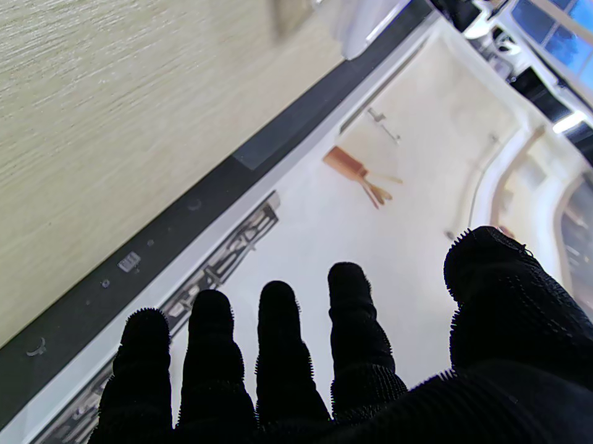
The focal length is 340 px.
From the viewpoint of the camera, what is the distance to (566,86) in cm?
117.2

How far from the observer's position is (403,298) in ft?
1.883

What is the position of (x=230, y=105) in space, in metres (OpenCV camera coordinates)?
(-0.077, -0.138, 0.401)

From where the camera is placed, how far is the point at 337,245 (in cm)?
56.6

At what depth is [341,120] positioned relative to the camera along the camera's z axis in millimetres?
691

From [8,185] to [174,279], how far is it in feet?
0.897

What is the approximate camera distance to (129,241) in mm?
464

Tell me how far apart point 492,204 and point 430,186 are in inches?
6.75

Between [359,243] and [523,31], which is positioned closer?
[359,243]

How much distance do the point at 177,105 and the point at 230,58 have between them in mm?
66

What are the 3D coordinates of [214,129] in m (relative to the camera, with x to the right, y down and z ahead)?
(-0.098, -0.112, 0.410)

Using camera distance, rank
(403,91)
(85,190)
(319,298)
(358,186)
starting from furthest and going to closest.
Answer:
1. (403,91)
2. (358,186)
3. (319,298)
4. (85,190)

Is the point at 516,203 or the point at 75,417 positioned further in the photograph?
the point at 516,203

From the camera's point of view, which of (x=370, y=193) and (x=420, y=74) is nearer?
(x=370, y=193)

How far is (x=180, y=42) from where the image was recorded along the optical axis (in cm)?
24.2

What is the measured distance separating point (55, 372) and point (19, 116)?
1.103 ft

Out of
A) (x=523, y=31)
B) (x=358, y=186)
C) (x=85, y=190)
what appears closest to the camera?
(x=85, y=190)

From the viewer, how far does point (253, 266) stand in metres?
0.503

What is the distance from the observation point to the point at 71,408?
38.1 cm

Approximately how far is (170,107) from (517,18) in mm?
1488

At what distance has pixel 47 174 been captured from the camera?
0.234 meters

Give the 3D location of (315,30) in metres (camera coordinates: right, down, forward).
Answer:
(0.026, -0.249, 0.439)

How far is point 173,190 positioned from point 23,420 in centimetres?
30.3
